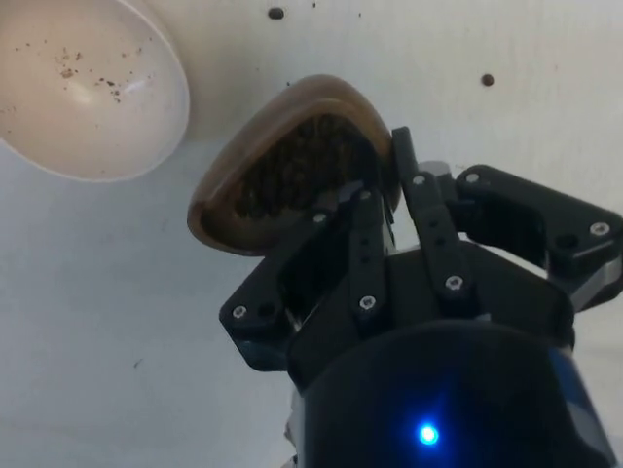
- What is the range offset of the surface at (162, 339) behind the surface at (382, 34)?
1) 599 mm
2) 178 mm
3) 97 mm
4) 326 mm
- 2) 178 mm
- Judging by depth only, is the surface at (239, 445) nearer to the viewer than the surface at (48, 164)?
1) No
2) Yes
- 1) No
- the depth at the bowl near (82, 84)?
1) 2071 mm
2) 378 mm
3) 666 mm
4) 1174 mm
- 2) 378 mm
